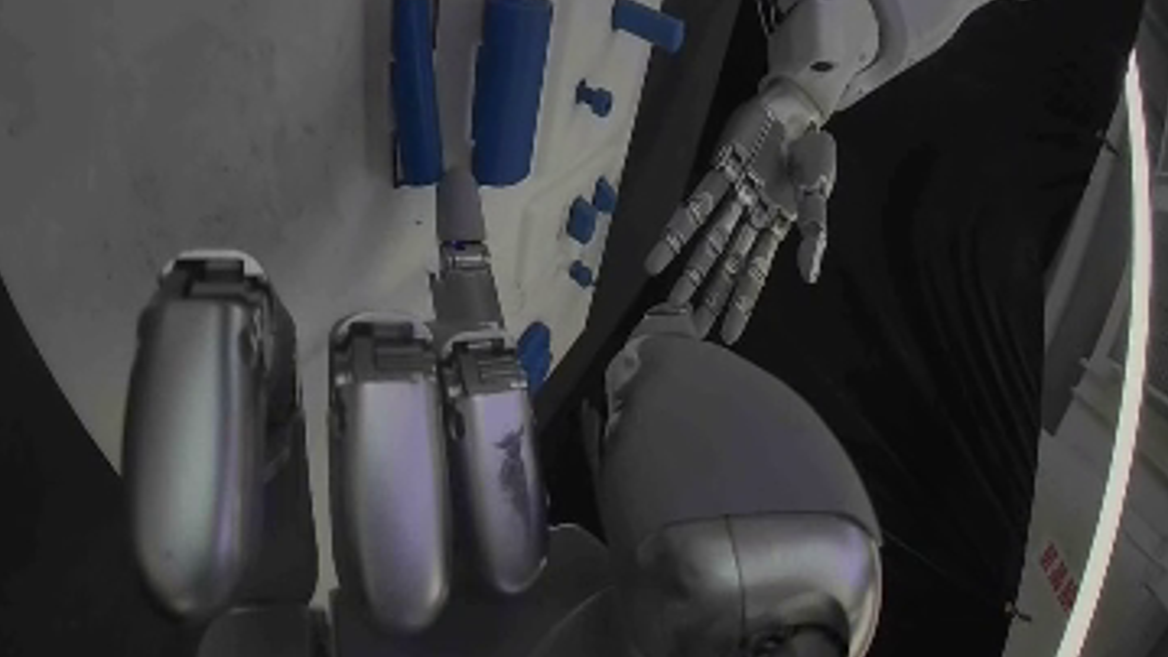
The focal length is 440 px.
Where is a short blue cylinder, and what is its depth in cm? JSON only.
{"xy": [515, 27], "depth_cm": 15.3}
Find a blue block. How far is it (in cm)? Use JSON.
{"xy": [629, 17], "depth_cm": 24.4}
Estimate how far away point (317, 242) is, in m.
0.151
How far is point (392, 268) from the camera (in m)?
0.192
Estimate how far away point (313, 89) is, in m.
0.124
